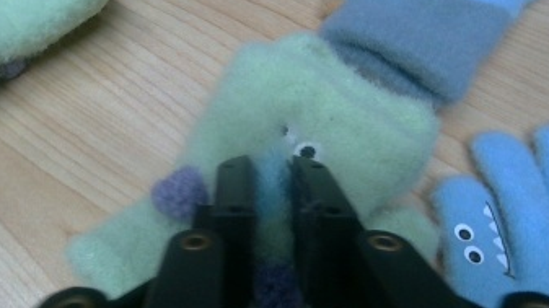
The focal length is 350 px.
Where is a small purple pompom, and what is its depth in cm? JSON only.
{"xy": [178, 193], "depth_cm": 8.9}
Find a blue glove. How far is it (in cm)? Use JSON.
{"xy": [512, 228], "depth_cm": 10.7}
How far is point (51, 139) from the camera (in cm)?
12.9
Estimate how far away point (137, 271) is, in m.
0.087
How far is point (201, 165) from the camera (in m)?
0.096
